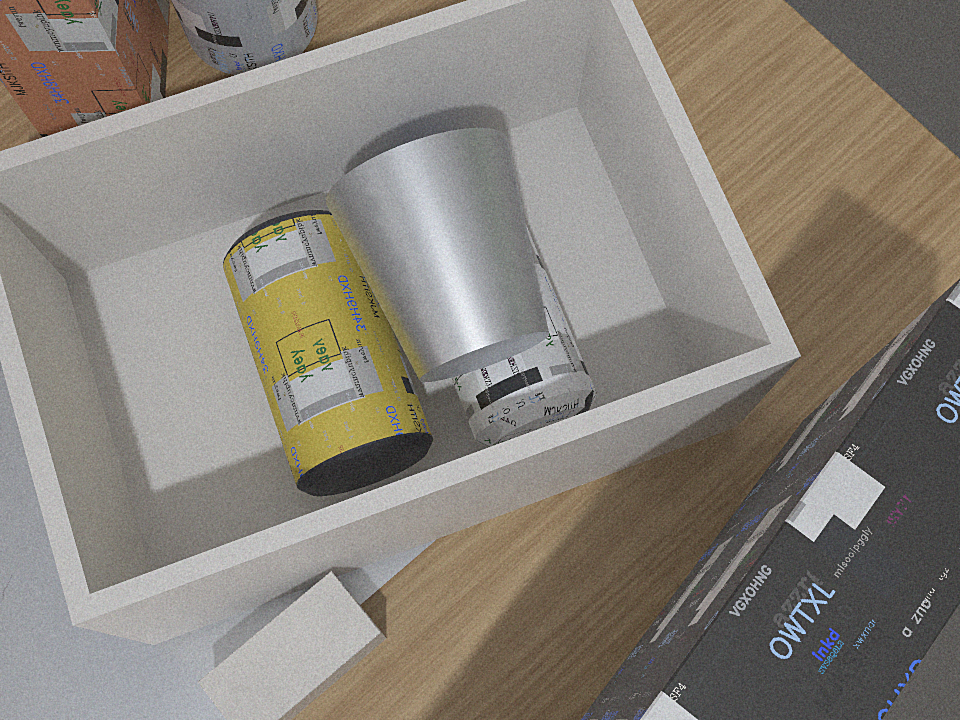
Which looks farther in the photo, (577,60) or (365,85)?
(577,60)

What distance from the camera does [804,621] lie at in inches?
14.38

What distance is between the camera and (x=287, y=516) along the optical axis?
1.890ft

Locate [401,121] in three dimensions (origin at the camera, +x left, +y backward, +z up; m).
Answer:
(0.038, -0.586, 0.117)

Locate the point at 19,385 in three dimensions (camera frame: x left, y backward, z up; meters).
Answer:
(0.182, -0.473, -0.010)

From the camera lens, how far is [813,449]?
0.449 metres

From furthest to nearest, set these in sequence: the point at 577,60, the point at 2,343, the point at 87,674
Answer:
the point at 577,60 > the point at 87,674 > the point at 2,343

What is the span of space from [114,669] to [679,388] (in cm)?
29.5

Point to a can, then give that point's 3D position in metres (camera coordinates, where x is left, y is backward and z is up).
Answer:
[325,355], at (0.069, -0.531, 0.002)

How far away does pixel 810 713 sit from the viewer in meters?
0.357

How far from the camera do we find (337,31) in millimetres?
657

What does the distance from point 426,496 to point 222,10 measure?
0.897 ft

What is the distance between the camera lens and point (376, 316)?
0.551 meters

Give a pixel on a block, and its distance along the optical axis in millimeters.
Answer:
(294, 656), 522 millimeters

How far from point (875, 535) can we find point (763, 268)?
0.875 ft

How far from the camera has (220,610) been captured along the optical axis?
538 mm

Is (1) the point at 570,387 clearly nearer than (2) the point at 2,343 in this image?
No

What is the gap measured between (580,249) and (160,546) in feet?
0.839

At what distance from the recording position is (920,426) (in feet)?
1.257
